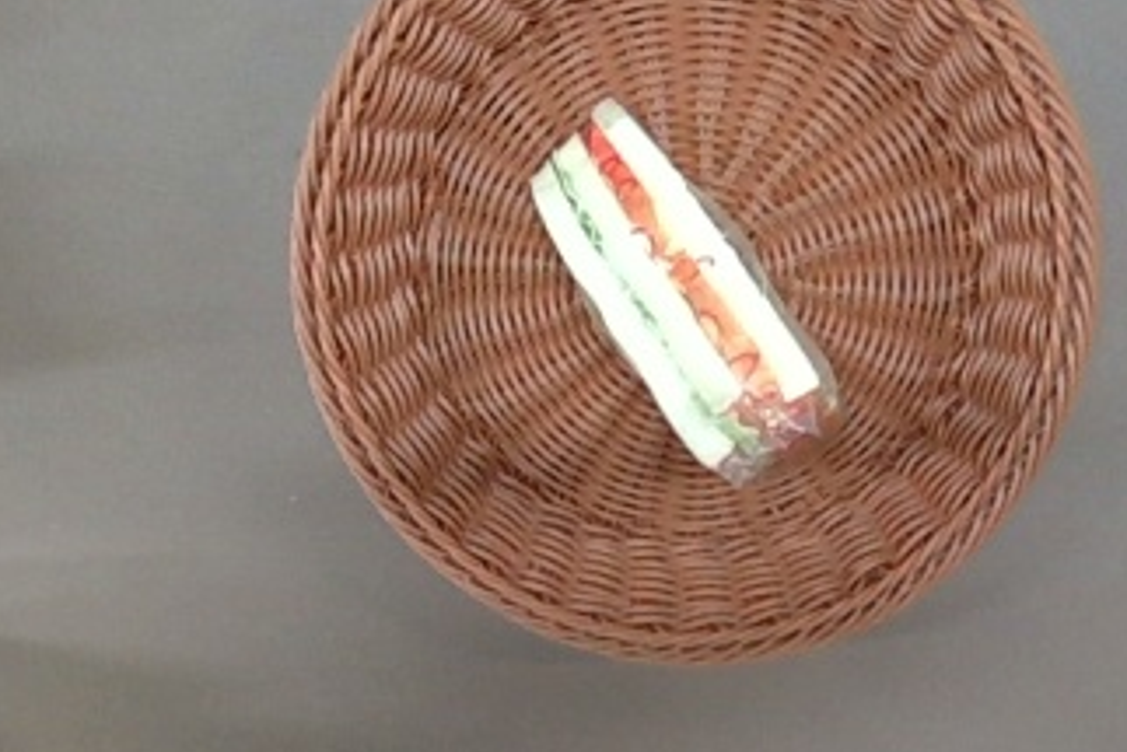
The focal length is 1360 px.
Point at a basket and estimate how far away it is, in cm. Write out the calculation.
Pixel: (820, 54)
Opposite edges: (349, 54), (1045, 451)
Span in the image = √((1045 - 349)² + (451 - 54)²) = 801 px
True span ≈ 28.7 cm
Depth = focal length · true span / span in the image = 1360 · 28.7 / 801 = 48.7 cm
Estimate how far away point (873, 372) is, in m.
0.54
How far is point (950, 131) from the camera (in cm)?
51.4
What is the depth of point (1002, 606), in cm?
58.8
